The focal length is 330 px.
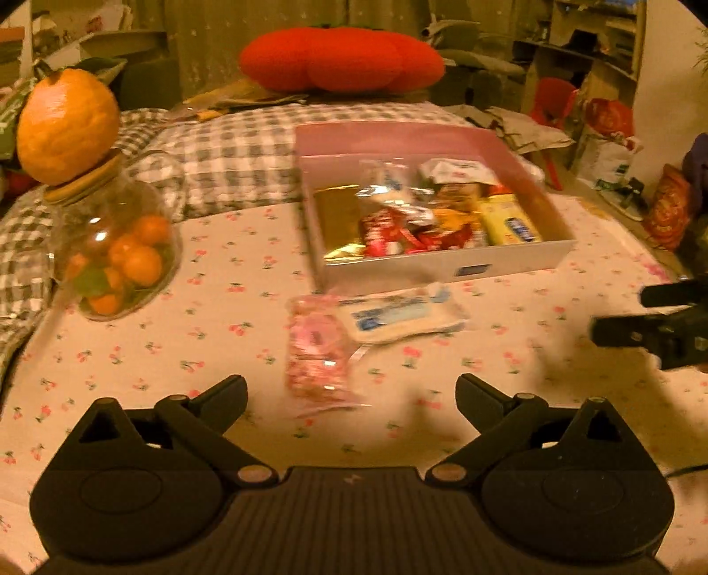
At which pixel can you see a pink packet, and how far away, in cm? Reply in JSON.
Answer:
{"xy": [316, 354], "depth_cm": 19.5}

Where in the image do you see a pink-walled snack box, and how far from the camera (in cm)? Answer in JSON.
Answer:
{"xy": [447, 265], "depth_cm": 25.0}

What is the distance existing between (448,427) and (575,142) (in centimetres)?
188.0

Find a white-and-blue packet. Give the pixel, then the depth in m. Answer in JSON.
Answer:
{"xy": [398, 313], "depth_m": 0.210}

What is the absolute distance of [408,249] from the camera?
0.829ft

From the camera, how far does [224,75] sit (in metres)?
1.486

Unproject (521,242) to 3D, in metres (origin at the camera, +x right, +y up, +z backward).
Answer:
(0.162, 0.056, -0.280)

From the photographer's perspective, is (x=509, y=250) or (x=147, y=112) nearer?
(x=509, y=250)

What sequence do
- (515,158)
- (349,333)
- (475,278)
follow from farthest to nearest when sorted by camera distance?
(515,158) → (475,278) → (349,333)

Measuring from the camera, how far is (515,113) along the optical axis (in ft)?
3.782

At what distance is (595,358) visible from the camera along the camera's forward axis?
0.712 ft

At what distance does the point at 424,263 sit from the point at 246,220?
20.1 cm

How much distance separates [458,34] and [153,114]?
1705 millimetres

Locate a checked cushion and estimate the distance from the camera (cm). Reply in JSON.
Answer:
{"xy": [231, 155], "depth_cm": 33.2}

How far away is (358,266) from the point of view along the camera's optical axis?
22.9cm

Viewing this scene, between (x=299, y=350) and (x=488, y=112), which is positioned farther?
(x=488, y=112)

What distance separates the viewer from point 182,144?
332 mm

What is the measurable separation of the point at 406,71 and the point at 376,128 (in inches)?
7.17

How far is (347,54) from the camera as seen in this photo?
37.2cm

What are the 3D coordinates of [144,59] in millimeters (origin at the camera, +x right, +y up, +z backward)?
(-1203, 1408, -1231)

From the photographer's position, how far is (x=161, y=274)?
263 mm
